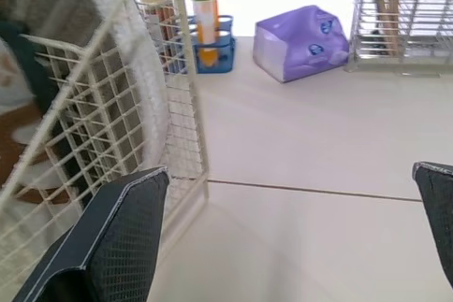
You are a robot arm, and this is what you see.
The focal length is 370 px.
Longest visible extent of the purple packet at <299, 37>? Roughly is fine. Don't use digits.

One hundred forty-one millimetres

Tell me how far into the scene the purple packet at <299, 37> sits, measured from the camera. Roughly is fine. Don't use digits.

Five hundred thirteen millimetres

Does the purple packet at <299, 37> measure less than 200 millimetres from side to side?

Yes

